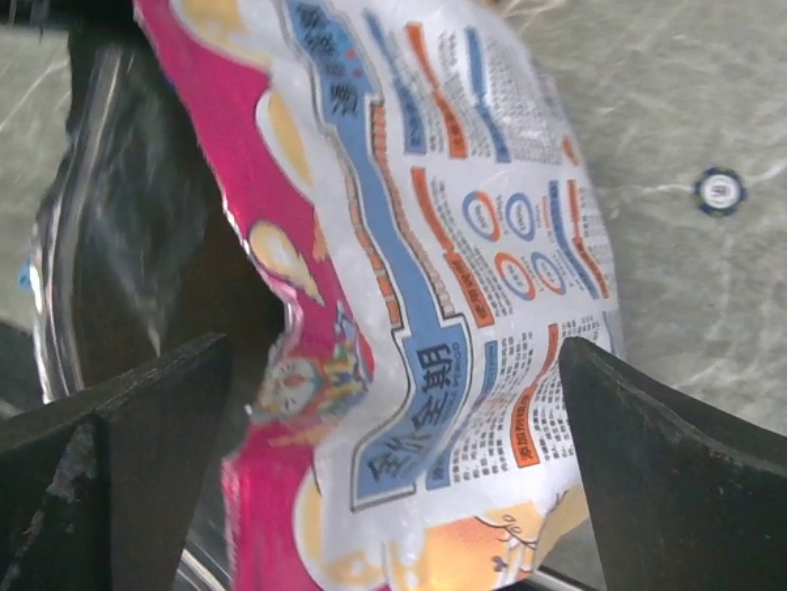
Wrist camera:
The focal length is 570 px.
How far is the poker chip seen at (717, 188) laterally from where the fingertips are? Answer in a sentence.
Compared with the fingertips, the poker chip seen at (717, 188) sits off to the side by 24.5 centimeters right.
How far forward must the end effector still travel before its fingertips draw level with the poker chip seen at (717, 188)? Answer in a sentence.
The approach depth from the fingertips to the poker chip seen at (717, 188) is about 25.9 centimeters.
